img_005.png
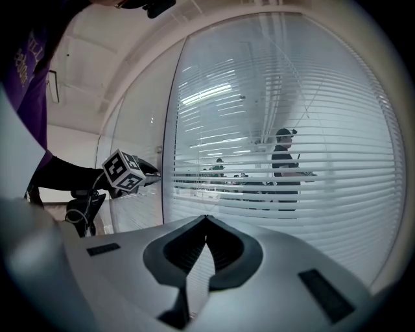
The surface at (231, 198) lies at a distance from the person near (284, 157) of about 174mm.
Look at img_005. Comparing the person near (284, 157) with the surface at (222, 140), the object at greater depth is the surface at (222, 140).
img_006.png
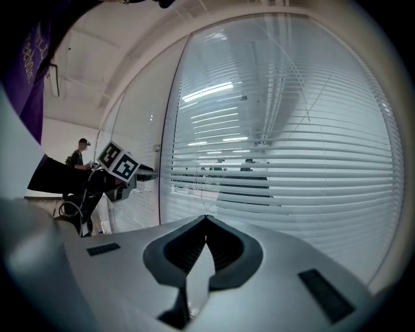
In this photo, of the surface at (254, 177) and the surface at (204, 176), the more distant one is the surface at (204, 176).
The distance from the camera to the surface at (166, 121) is 388mm.
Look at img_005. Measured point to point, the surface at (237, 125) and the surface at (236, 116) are 31mm apart.
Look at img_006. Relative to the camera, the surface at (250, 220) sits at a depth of 223mm.
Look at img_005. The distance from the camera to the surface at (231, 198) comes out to 255mm.
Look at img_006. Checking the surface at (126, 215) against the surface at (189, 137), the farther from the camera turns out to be the surface at (126, 215).
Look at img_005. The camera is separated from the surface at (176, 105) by 386mm.
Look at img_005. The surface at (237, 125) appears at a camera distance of 265mm.
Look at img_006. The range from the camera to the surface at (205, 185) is 291mm.
